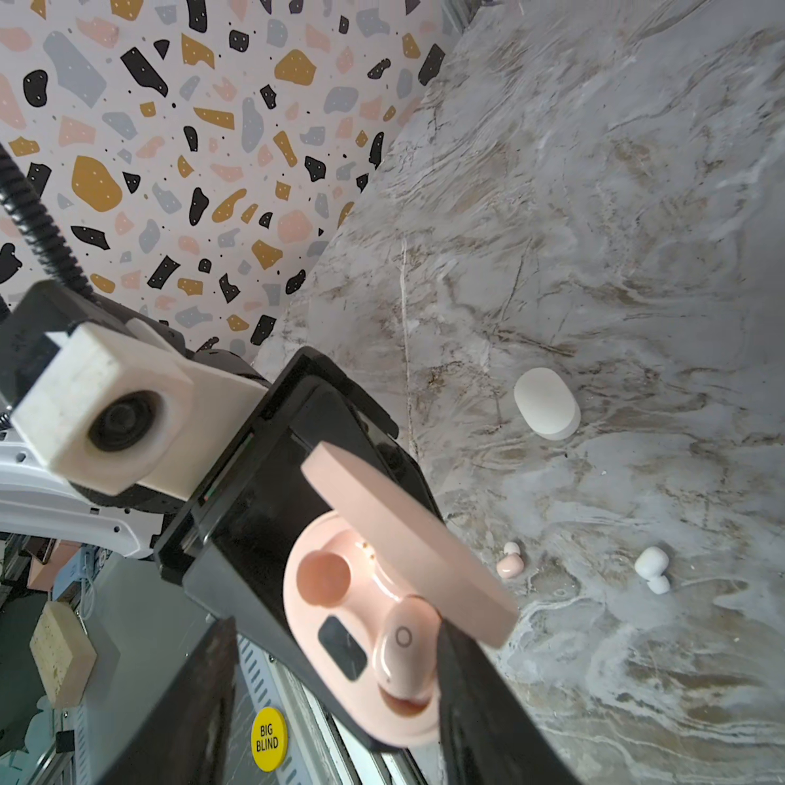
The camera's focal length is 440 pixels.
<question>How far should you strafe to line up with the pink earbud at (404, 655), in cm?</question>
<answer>Estimate: 1.8 cm to the right.</answer>
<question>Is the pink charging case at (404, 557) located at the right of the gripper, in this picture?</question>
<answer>Yep</answer>
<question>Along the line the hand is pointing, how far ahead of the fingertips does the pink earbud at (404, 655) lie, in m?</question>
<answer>About 0.007 m.</answer>
